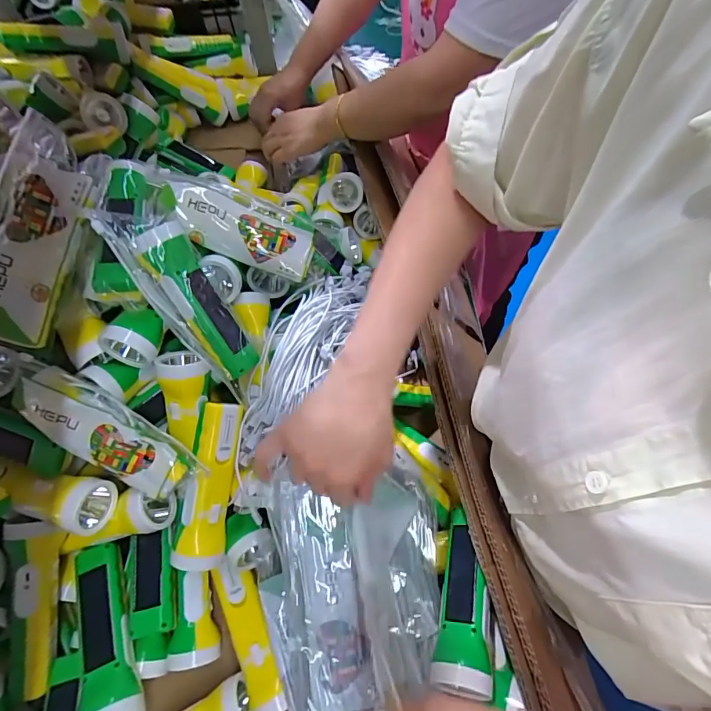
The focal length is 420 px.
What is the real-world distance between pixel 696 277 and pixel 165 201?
18.09 inches

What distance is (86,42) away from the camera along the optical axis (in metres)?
0.633

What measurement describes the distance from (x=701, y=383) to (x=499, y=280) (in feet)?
2.421

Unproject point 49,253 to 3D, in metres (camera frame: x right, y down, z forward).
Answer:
(-0.281, -0.093, 0.395)

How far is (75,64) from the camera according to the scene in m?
0.646

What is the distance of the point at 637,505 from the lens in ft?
0.668

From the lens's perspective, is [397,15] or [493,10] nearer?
[493,10]

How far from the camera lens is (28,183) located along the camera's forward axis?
15.18 inches

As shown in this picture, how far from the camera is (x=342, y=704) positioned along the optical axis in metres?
0.394

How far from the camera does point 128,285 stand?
1.351 feet

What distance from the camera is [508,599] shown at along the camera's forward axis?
376 mm

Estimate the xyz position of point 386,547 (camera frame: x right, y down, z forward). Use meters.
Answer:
(0.030, 0.189, 0.414)

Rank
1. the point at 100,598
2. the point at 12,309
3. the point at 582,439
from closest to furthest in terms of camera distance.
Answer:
the point at 582,439, the point at 12,309, the point at 100,598

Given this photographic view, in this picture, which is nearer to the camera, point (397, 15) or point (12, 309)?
point (12, 309)

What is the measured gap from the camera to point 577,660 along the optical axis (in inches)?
14.99

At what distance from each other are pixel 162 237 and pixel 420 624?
1.500 ft

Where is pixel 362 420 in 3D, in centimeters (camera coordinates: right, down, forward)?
(0.5, 5.0, 32.2)

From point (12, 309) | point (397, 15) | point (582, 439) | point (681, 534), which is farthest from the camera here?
point (397, 15)

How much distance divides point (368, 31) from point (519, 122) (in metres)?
0.872

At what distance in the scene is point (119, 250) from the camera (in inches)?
15.36

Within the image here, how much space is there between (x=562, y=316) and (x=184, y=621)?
1.526 feet

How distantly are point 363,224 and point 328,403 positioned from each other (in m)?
0.395

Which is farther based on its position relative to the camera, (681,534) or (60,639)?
(60,639)
